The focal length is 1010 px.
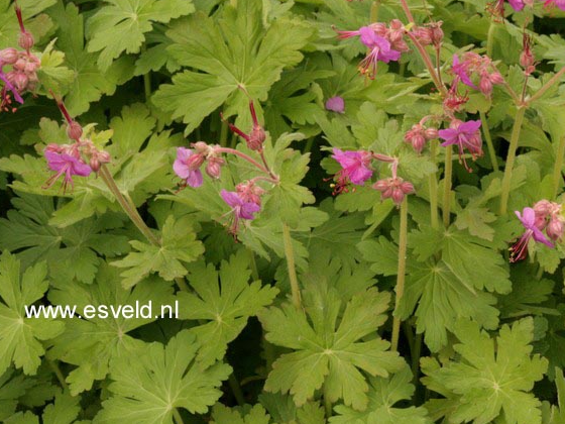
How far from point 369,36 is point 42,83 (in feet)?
2.42

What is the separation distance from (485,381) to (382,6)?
43.1 inches

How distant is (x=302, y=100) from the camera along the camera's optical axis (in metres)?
2.66

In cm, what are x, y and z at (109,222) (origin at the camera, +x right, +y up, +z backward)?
(-44, -3, -254)

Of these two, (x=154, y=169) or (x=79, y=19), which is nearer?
(x=154, y=169)

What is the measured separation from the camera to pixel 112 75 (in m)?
2.64

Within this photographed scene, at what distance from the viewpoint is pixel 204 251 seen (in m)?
2.46

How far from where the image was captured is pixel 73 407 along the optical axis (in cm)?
241

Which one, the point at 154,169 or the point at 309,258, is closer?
the point at 154,169

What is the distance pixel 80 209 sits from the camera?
2.32m

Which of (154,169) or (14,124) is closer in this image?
(154,169)

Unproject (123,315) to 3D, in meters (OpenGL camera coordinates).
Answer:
(-0.38, -0.25, -2.43)

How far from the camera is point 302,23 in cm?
259

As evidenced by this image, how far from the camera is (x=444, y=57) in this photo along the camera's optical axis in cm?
262

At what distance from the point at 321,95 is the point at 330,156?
17 cm

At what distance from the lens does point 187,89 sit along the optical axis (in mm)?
2543

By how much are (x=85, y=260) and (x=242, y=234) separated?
40cm

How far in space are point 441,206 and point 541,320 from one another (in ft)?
1.18

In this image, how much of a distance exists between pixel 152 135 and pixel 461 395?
0.98 m

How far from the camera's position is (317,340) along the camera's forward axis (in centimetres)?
233

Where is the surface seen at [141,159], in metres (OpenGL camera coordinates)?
(-0.31, 0.12, -2.23)
